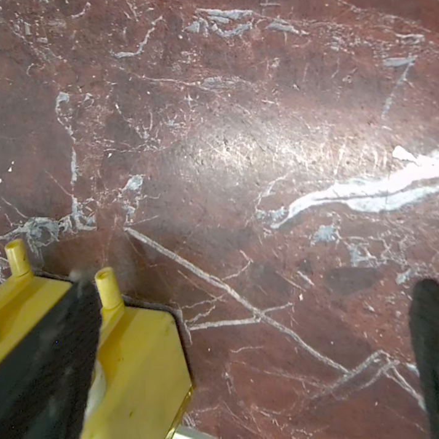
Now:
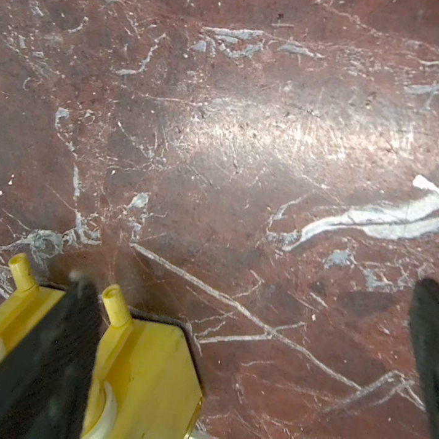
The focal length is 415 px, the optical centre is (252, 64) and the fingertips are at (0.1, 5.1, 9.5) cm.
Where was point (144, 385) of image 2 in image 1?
[133, 366]
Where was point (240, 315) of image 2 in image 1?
[229, 298]
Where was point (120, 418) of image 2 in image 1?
[108, 396]
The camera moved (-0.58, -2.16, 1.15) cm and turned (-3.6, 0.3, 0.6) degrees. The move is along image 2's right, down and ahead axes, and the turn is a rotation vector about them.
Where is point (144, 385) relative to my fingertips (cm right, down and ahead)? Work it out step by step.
Match in image 1: (133, 366)
Lens distortion: small
Without the rotation = (133, 366) rotated by (3.6, -0.3, -0.6) degrees = (139, 329)
Disparity in y = 329 - 385 = -56 px
Pixels from centre = 329 - 64 = 265 px
Depth = (focal length * move down - pixels from centre * move ahead) / disparity = (415 * (-2.16) - 265 * 1.15) / (-56) = (-896.4 - 304.75) / (-56) = -1201.15 / (-56) = 21.4 cm
Right of the camera ~ -5.5 cm
Down from the camera ~ 15.5 cm
From the fingertips = (right, down, depth) - fingertips = (-5.5, 15.5, 21.4) - (0.1, 5.1, 9.5) = (-5.6, 10.4, 11.9) cm
If I closed now, would that point be between the fingertips? no
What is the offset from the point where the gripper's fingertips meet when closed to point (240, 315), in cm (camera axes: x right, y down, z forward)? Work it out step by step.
Match in image 1: (229, 298)
Lens distortion: small
Without the rotation = (229, 298) rotated by (3.6, -0.3, -0.6) degrees = (230, 265)
Disparity in y = 265 - 315 = -50 px
Pixels from centre = 265 - 64 = 201 px
Depth = (focal length * move down - pixels from centre * move ahead) / disparity = (415 * (-2.16) - 201 * 1.15) / (-50) = (-896.4 - 231.15) / (-50) = -1127.55 / (-50) = 22.6 cm
Right of the camera ~ -0.7 cm
Down from the camera ~ 12.8 cm
From the fingertips = (right, down, depth) - fingertips = (-0.7, 12.8, 22.6) - (0.1, 5.1, 9.5) = (-0.8, 7.7, 13.1) cm
If I closed now, would that point be between the fingertips? no
